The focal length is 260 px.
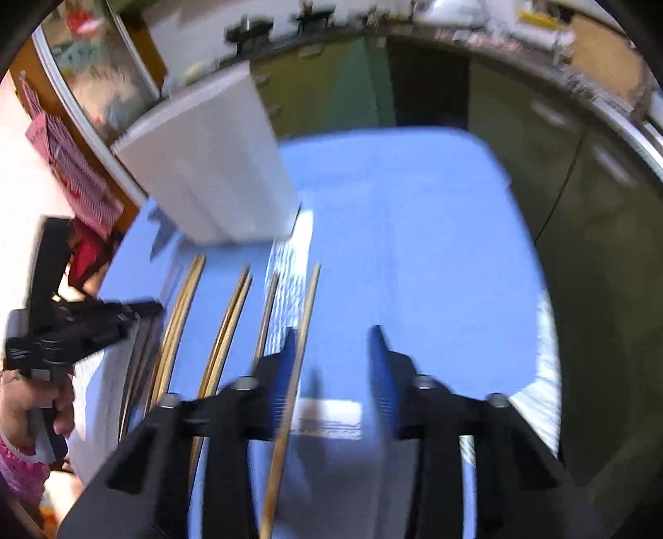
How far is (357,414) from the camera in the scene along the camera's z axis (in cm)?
15.0

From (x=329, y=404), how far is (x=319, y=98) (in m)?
1.575

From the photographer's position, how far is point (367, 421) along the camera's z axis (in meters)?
0.146

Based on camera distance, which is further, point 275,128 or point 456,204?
point 275,128

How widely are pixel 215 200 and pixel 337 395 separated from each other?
7.38 inches

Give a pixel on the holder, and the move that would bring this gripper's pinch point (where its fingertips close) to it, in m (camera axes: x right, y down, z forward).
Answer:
(216, 166), offset (-0.088, -0.118, 0.040)

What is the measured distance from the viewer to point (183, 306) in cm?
23.0

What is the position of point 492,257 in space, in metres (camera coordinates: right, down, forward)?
(0.138, -0.014, 0.184)

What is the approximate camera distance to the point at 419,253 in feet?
0.667

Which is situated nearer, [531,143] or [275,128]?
[531,143]

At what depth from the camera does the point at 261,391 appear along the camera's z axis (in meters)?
0.077

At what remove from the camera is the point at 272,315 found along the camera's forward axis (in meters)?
0.204

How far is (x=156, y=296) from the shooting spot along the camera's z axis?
0.252m

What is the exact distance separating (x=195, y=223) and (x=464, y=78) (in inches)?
31.72

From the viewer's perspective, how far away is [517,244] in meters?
0.184

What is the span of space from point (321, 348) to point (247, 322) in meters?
0.070

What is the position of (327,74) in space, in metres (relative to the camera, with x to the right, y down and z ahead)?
(-0.009, -1.134, 1.130)

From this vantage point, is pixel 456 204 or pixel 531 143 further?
pixel 531 143
